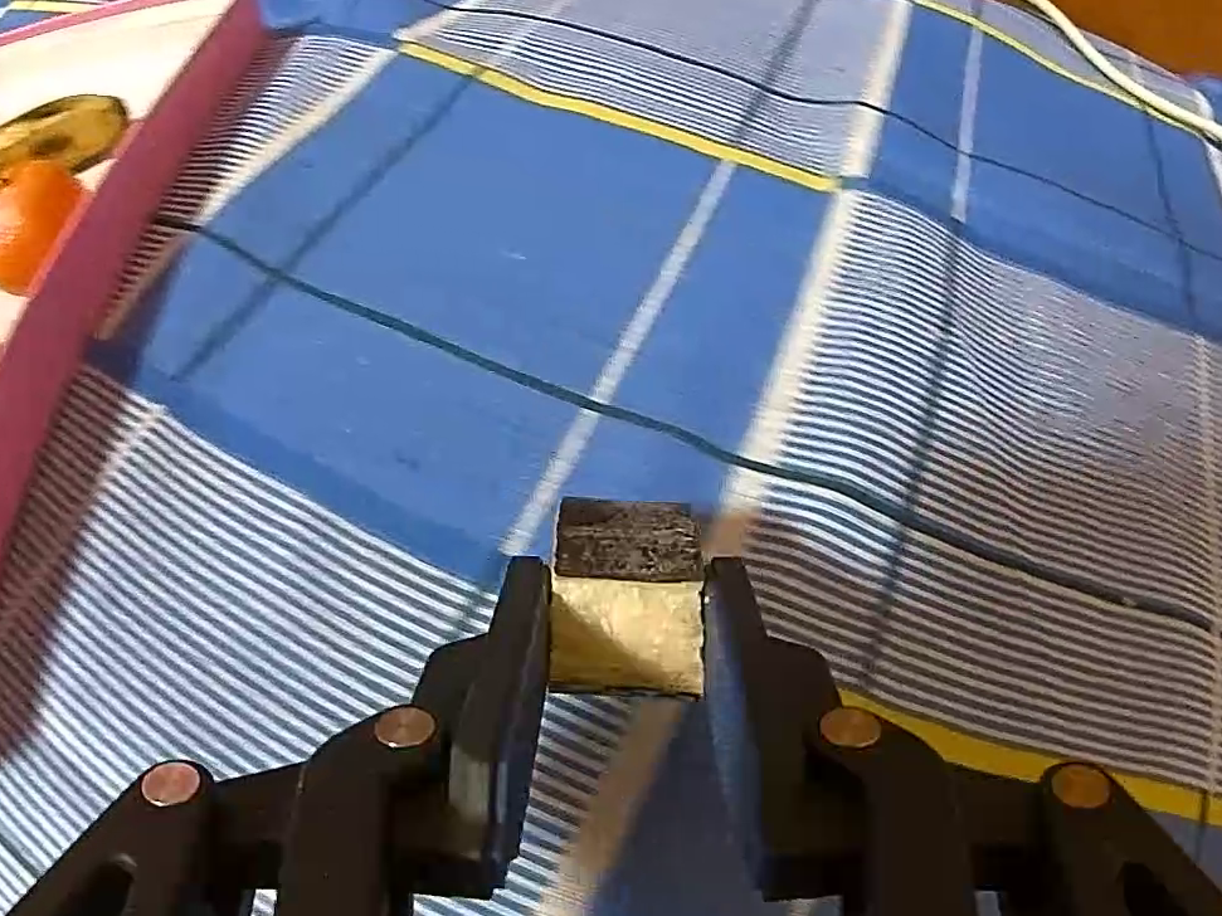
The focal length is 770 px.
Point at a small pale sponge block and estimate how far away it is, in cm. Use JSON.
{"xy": [623, 559], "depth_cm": 12.1}
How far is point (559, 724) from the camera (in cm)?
13.2
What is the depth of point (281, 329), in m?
0.185
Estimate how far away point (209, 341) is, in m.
0.179
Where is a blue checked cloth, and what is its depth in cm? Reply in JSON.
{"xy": [1203, 496], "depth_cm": 16.8}
